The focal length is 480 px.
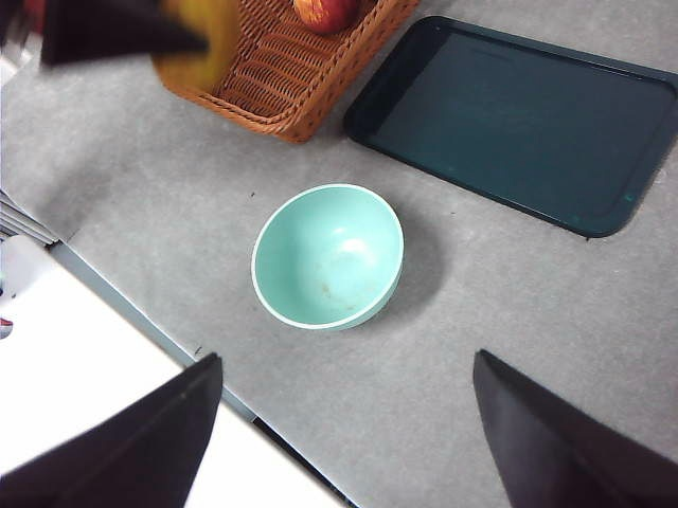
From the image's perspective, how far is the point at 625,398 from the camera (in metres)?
0.312

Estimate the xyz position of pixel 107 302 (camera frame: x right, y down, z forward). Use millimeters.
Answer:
(-235, 49, 470)

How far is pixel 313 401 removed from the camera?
14.55 inches

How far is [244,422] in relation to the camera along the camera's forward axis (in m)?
0.379

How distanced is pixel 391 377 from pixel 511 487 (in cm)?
26.3

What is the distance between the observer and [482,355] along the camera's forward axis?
11.9cm

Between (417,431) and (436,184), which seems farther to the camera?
(436,184)

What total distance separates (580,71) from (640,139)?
0.086 meters

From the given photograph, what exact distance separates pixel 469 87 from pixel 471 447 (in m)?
0.315

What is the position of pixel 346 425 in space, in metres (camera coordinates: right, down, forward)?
(0.000, 0.129, 0.354)

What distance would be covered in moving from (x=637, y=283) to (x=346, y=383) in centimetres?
22.2

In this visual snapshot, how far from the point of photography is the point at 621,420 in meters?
0.307

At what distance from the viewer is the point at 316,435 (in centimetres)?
35.8

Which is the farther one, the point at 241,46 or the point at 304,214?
the point at 241,46

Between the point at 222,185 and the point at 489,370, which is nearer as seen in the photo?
the point at 489,370

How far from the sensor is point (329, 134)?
1.573 feet

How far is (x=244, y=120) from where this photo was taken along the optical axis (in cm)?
43.2

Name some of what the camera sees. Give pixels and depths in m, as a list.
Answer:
- dark tray (507, 118): 0.423 m
